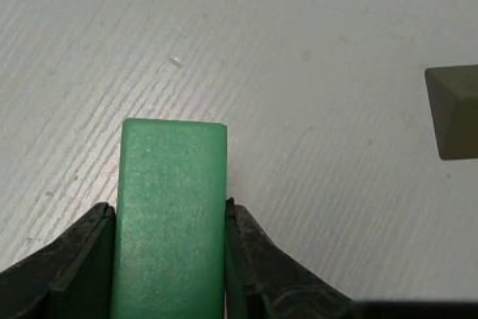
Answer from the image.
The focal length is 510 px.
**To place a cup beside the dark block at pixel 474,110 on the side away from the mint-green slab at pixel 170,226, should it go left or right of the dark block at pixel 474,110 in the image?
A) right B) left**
A) right

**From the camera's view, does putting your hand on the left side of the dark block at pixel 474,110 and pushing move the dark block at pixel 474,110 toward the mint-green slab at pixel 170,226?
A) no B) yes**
A) no

